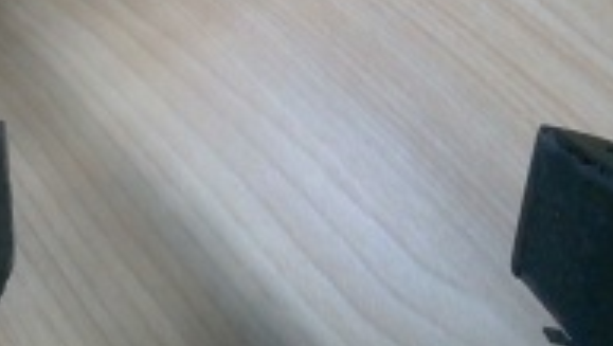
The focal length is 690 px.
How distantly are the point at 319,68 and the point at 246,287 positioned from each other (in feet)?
0.224

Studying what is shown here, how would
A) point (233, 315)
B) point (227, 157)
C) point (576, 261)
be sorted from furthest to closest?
point (227, 157) > point (233, 315) > point (576, 261)

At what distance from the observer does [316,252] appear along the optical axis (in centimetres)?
17.1

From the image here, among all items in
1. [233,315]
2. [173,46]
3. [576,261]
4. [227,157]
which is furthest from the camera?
[173,46]

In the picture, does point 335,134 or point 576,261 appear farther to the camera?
point 335,134

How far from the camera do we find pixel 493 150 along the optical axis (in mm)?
184

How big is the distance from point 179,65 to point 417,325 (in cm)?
9.9

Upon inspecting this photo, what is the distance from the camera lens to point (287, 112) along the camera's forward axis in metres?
0.192

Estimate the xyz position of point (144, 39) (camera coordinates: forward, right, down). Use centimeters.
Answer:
(20.7, -5.0, -4.1)

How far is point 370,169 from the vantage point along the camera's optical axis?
182 mm

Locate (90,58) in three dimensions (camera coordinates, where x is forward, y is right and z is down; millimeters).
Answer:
(203, -66, -35)

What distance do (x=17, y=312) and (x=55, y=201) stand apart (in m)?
0.031

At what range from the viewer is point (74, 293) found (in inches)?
6.52

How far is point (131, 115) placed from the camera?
0.192 m

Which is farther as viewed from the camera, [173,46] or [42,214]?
[173,46]

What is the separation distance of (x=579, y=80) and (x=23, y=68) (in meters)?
0.159

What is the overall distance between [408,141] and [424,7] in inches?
1.87

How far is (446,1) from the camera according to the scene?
21.1 centimetres

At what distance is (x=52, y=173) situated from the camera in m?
0.183

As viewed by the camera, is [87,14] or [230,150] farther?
[87,14]

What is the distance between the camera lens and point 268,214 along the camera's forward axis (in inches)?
6.93

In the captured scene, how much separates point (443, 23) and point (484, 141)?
0.041 meters

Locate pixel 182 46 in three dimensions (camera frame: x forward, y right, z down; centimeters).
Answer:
(20.5, -3.8, -3.9)
